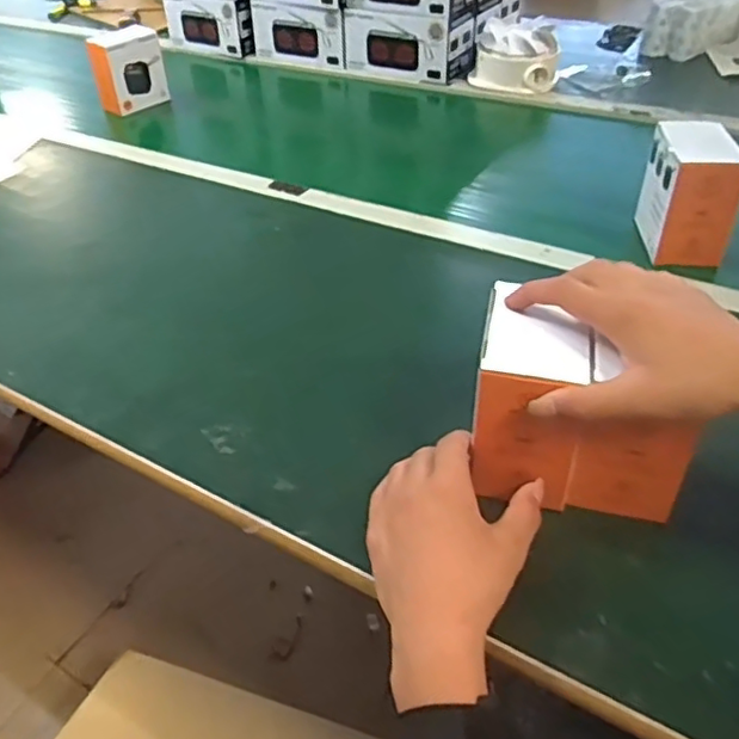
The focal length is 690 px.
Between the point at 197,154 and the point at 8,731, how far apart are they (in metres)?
1.06

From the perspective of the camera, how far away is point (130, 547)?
129.1 centimetres

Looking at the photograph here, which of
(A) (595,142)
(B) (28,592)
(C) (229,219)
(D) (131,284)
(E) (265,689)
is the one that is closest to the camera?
(D) (131,284)

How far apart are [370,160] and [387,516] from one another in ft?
3.05

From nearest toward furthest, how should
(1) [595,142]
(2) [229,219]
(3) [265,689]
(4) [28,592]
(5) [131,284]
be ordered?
(5) [131,284] < (2) [229,219] < (1) [595,142] < (3) [265,689] < (4) [28,592]

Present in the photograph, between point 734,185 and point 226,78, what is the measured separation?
3.123ft

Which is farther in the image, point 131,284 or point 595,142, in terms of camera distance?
point 595,142

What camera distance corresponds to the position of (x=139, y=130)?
3.464 feet

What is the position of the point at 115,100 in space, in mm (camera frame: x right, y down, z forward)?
(-395, -417, 1026)

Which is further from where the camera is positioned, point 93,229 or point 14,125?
point 14,125

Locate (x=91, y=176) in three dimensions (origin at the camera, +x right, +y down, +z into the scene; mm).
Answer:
(-364, -253, 868)

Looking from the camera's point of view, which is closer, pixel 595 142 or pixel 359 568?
pixel 359 568

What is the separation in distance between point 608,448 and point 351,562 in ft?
0.57

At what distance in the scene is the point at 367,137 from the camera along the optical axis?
120.8cm

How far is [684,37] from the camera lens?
110.3 centimetres

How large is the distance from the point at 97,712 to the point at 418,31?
1047 mm

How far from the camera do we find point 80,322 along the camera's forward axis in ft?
2.10

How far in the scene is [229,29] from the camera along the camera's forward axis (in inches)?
47.70

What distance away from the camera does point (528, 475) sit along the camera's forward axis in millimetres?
458

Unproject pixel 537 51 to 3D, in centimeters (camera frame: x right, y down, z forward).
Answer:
(25.3, -48.0, 102.5)

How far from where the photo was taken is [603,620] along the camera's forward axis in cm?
41.7

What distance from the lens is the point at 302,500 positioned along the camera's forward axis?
1.592 feet

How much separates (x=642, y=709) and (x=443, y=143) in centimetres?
94.9
